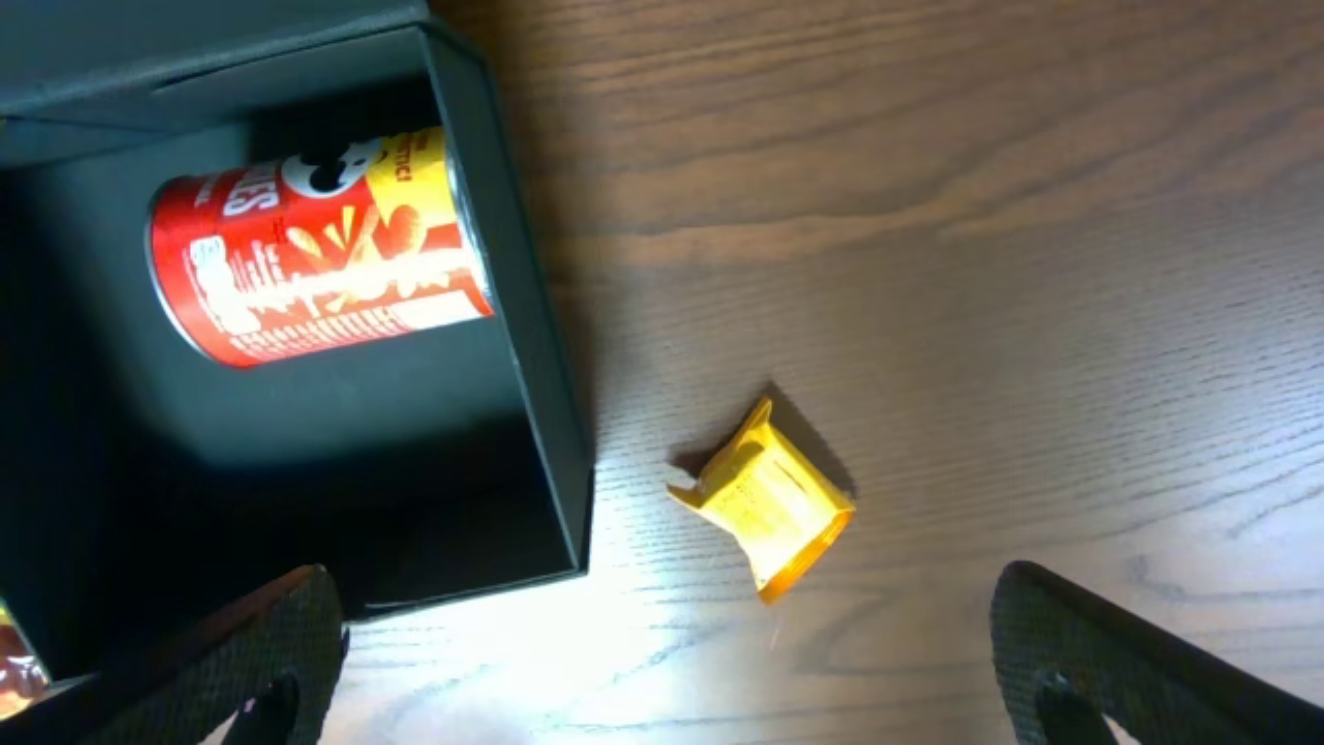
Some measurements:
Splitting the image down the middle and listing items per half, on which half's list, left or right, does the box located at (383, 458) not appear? right
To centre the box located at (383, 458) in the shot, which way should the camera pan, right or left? left
